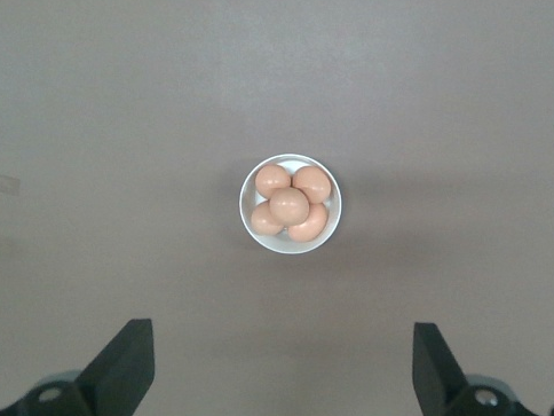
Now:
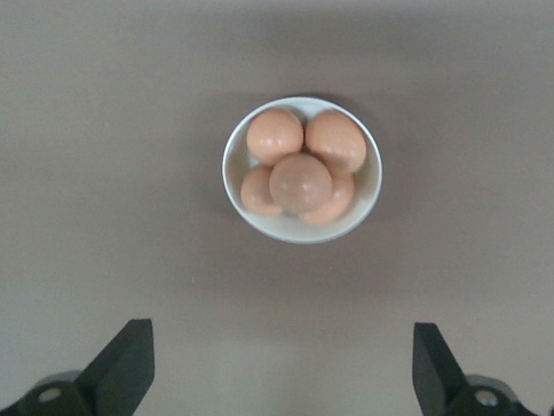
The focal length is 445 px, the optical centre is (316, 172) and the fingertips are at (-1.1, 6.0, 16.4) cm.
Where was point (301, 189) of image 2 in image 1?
[289, 205]
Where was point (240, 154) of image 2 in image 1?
[251, 193]
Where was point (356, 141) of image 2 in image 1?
[324, 181]
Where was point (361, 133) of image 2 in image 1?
[327, 177]
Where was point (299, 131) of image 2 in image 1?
[288, 177]
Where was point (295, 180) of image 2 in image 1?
[285, 199]
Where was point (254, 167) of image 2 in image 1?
[260, 204]
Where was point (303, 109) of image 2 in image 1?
[291, 167]
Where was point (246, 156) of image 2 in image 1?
[255, 195]
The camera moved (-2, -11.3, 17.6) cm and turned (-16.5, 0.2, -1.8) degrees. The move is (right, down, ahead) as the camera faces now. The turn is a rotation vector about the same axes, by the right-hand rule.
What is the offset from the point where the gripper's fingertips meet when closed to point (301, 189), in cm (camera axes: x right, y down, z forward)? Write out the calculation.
In image 1: (289, 205)
Lens distortion: small
With the camera's turn undone = (289, 205) rotated by (16.5, -0.2, 1.8) degrees = (288, 74)
Shift in y = 74 - 189 = -115 px
Pixels from centre = 74 - 172 = -98 px
Depth = (focal length · move down - pixels from centre · move ahead) / shift = (445 · (-11.3) - (-98) · 17.6) / (-115) = (-5028.5 - (-1724.8)) / (-115) = -3303.7 / (-115) = 28.7 cm
Right of the camera = (x - centre x) · depth / focal length = (301 - 316) · 28.7 / 445 = -1.0 cm
Down from the camera = (y - centre y) · depth / focal length = (189 - 172) · 28.7 / 445 = 1.1 cm
From the fingertips = (right, down, depth) - fingertips = (-1.0, 1.1, 28.7) - (-1.1, 6.0, 16.4) = (0.1, -4.9, 12.3) cm
If I closed now, would that point be between the fingertips? no
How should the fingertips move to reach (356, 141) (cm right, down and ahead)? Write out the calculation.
In image 1: (324, 181)
Lens distortion: small
With the camera's turn undone = (324, 181) rotated by (16.5, -0.2, 1.8) degrees = (324, 50)
Shift in y = 50 - 141 = -91 px
Pixels from centre = 50 - 172 = -122 px
Depth = (focal length · move down - pixels from centre · move ahead) / shift = (445 · (-11.3) - (-122) · 17.6) / (-91) = (-5028.5 - (-2147.2)) / (-91) = -2881.3 / (-91) = 31.7 cm
Right of the camera = (x - centre x) · depth / focal length = (356 - 316) · 31.7 / 445 = 2.8 cm
Down from the camera = (y - centre y) · depth / focal length = (141 - 172) · 31.7 / 445 = -2.2 cm
From the fingertips = (right, down, depth) - fingertips = (2.8, -2.2, 31.7) - (-1.1, 6.0, 16.4) = (3.9, -8.2, 15.3) cm
If I closed now, would that point be between the fingertips? no
